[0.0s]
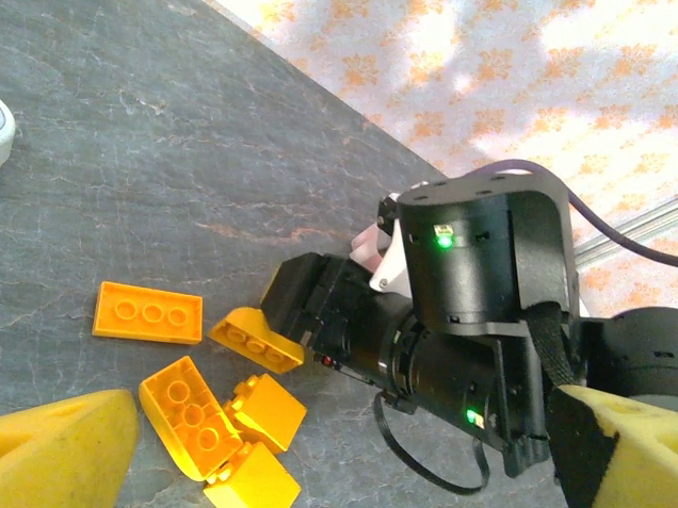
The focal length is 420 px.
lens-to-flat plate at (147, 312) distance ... 26 cm.
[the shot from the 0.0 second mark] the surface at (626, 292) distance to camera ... 82 cm.
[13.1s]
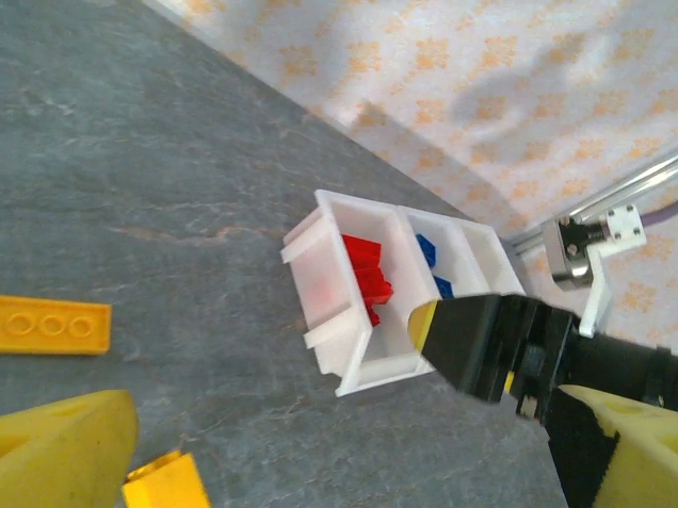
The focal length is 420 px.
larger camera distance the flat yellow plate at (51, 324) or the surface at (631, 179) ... The surface at (631, 179).
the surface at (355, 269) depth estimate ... 41 cm.
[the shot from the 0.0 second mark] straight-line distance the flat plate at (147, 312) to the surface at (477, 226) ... 21 cm.
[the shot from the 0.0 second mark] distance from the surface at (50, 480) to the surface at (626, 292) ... 97 cm.
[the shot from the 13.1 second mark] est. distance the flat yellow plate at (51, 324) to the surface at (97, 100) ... 22 cm.
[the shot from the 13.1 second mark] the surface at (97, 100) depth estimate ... 37 cm.
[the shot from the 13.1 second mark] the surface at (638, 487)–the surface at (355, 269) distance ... 35 cm.
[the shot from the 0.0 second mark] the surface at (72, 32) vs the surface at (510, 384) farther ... The surface at (72, 32).
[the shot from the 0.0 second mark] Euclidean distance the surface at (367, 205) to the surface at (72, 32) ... 33 cm.
